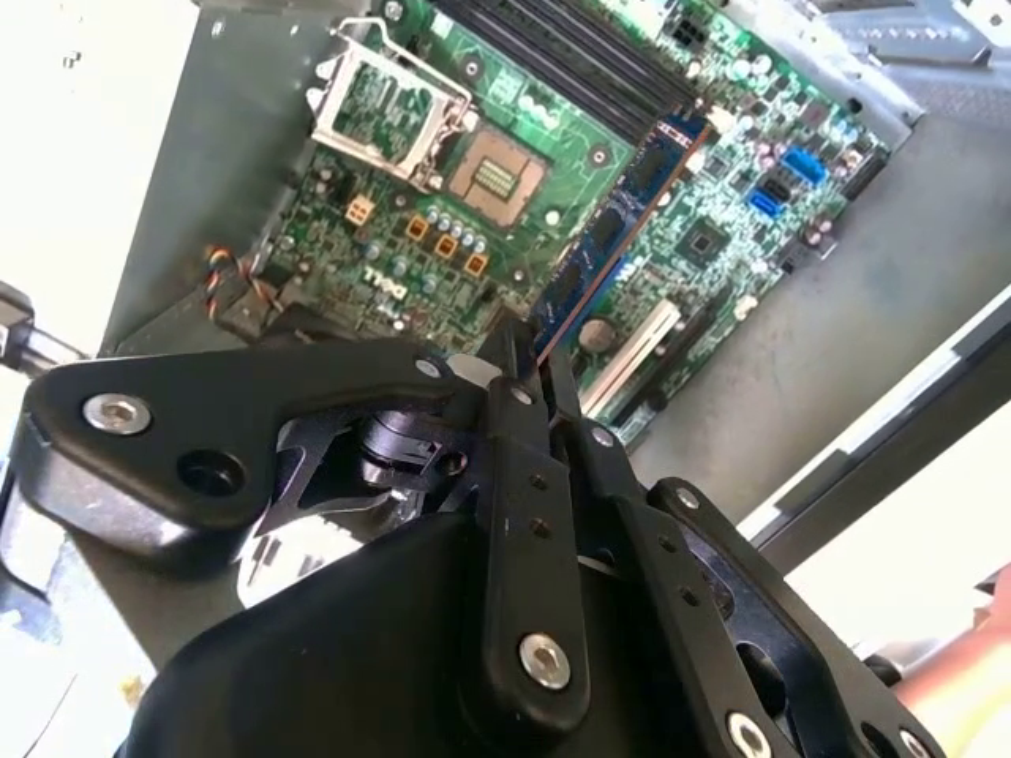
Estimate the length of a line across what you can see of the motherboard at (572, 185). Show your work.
Physical span ~ 24.9 cm
Edges: (321, 89), (790, 269)
Span in the image = sqrt((790 - 321)**2 + (269 - 89)**2) = 502 px
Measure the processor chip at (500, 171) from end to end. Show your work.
Physical span ~ 3.9 cm
Edges: (476, 209), (518, 144)
Span in the image = sqrt((518 - 476)**2 + (209 - 144)**2) = 77 px
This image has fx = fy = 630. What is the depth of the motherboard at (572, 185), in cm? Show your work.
Depth = focal length * physical span / span in the image = 630 * 24.9 / 502 = 31.2 cm
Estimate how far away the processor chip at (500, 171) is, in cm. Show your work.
Depth = focal length * physical span / span in the image = 630 * 3.9 / 77 = 31.9 cm
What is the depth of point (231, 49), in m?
0.20
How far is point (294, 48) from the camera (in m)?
0.24
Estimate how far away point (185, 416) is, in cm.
7.5
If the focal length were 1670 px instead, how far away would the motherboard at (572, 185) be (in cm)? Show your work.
Depth = focal length * physical span / span in the image = 1670 * 24.9 / 502 = 82.8 cm
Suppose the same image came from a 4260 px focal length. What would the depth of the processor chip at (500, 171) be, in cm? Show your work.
Depth = focal length * physical span / span in the image = 4260 * 3.9 / 77 = 215.8 cm
